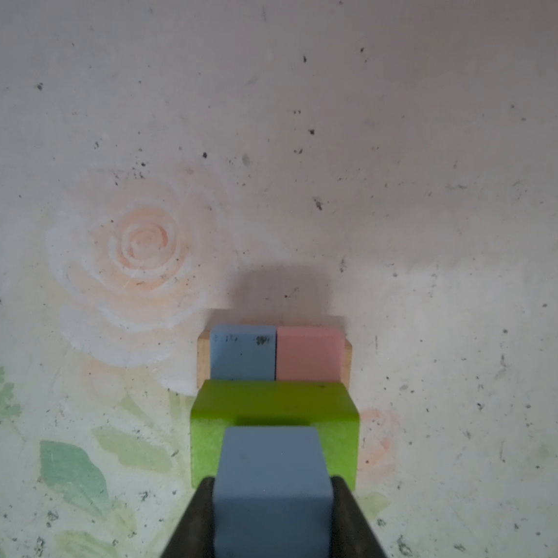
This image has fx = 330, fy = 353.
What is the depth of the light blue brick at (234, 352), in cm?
14.2
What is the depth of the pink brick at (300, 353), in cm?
14.3
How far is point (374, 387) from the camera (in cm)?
17.7
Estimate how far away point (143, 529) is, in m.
0.191
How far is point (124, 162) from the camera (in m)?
0.156
